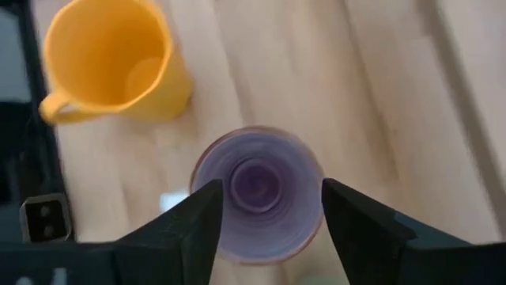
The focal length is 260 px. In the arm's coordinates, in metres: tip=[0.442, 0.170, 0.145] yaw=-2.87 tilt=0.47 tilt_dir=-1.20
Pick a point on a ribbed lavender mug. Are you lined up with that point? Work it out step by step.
Ribbed lavender mug: pixel (264, 165)
Going straight down, the gripper lands at: (272, 184)
Gap right in the image ≈ -0.005 m
Gap up in the image ≈ 0.012 m
Image right, in the arm's axes = (cos(yaw), sin(yaw)) = (cos(-2.87), sin(-2.87)) = (-0.963, -0.268)
Image up, in the arm's axes = (-sin(yaw), cos(yaw)) = (0.268, -0.963)
Move = gap right × image right + gap up × image up = -0.005 × (-0.963, -0.268) + 0.012 × (0.268, -0.963) = (0.008, -0.010) m
Goal = tip + move = (0.442, 0.170) + (0.008, -0.010) = (0.450, 0.160) m
Length of the move = √(0.008² + (-0.010)²) = 0.013 m
Lined up (within 0.02 m)? 0.013 < 0.02, so yes
